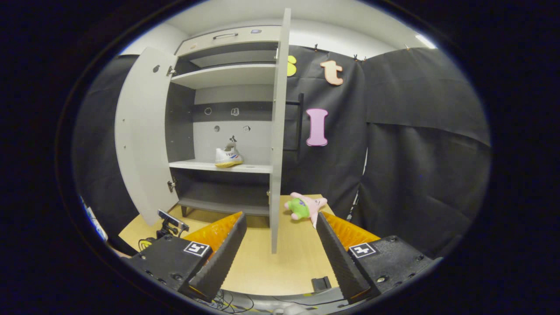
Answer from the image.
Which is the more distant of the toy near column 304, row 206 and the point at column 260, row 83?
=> The toy near column 304, row 206.
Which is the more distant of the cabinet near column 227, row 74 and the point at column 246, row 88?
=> The point at column 246, row 88.
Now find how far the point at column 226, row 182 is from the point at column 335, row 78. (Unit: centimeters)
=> ~120 cm.
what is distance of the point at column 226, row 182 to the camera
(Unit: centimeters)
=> ~79 cm.
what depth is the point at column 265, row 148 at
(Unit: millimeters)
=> ~778 mm.
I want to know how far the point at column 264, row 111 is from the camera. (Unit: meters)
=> ~0.72 m.
